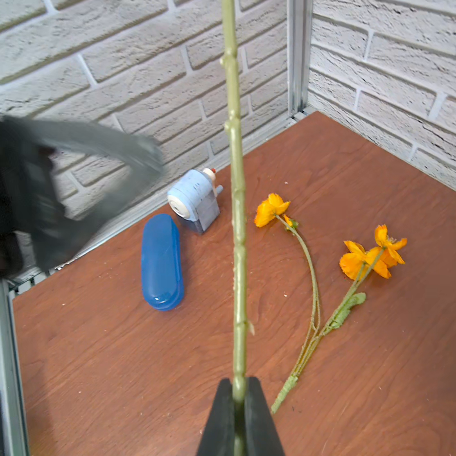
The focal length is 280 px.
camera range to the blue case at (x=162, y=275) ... 41.2cm.
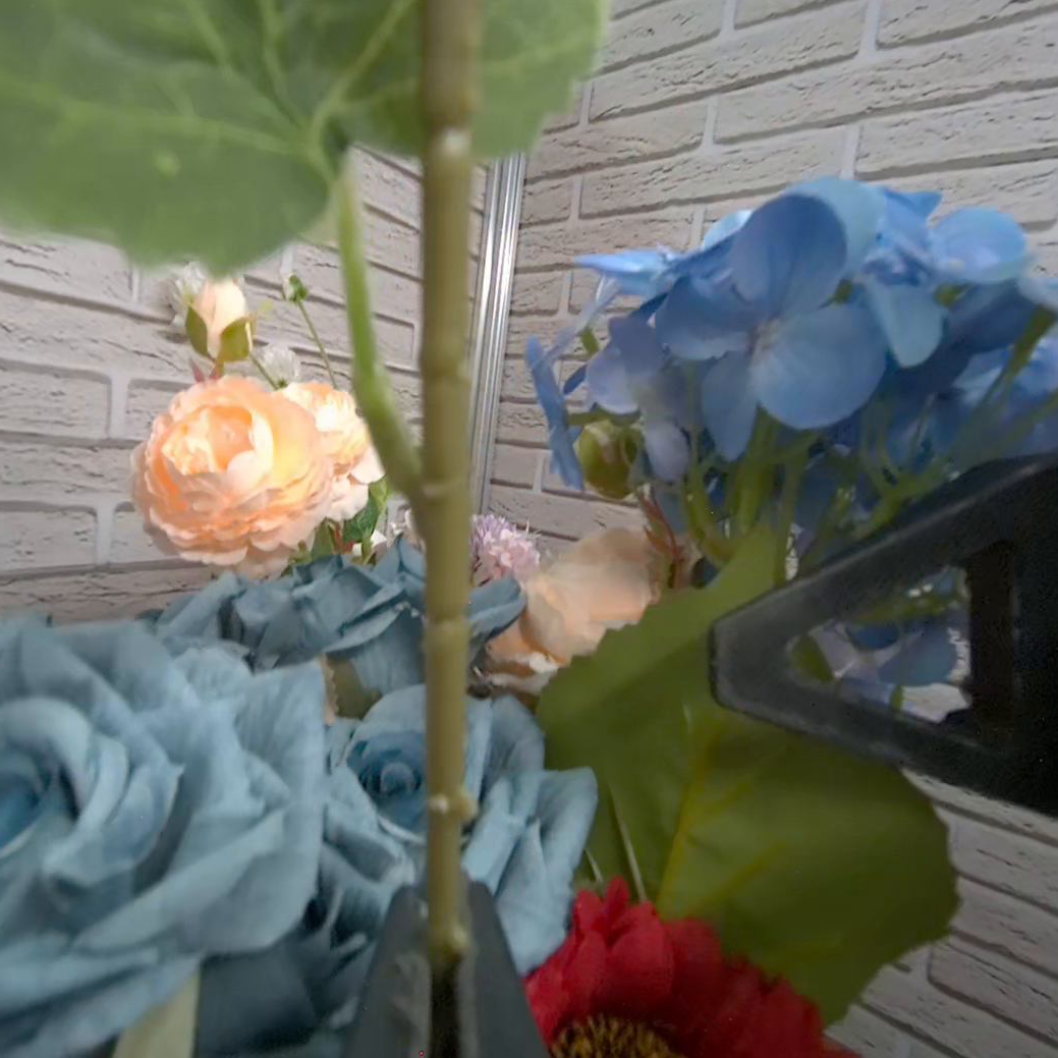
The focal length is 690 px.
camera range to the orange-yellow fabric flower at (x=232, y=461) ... 26.1cm.
